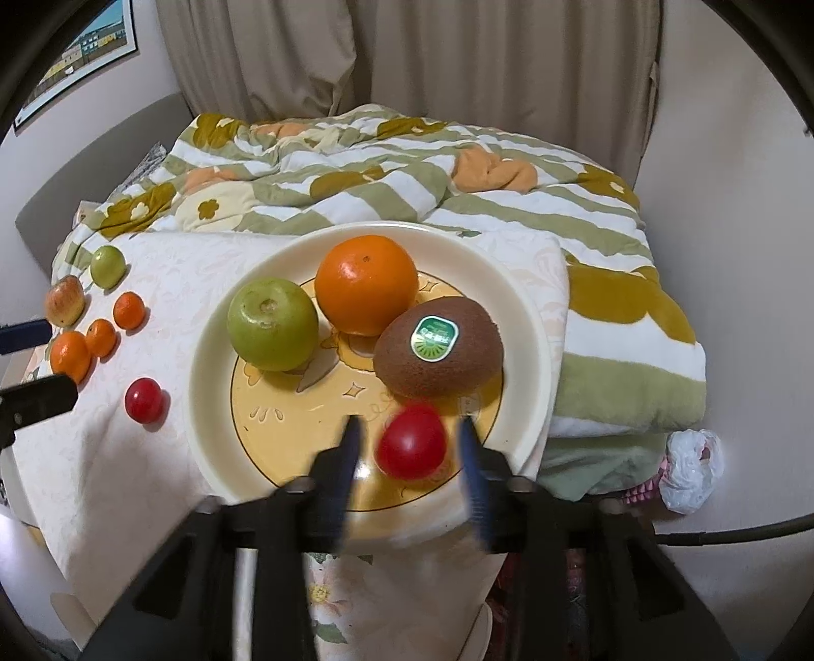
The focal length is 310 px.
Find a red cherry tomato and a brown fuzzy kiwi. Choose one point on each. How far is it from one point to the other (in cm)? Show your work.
Red cherry tomato: at (411, 450), depth ≈ 12.0 cm
Brown fuzzy kiwi: at (473, 361), depth ≈ 13.4 cm
Gap across the image ≈ 4.4 cm
Depth gap = 13.4 - 12.0 = 1.4 cm
Total distance = sqrt(gap across the image^2 + depth gap^2) = sqrt(4.4^2 + 1.4^2) = 4.6 cm
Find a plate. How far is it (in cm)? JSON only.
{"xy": [258, 427], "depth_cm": 15.7}
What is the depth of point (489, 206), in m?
0.603
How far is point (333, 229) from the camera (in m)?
0.206
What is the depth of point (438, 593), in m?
0.108
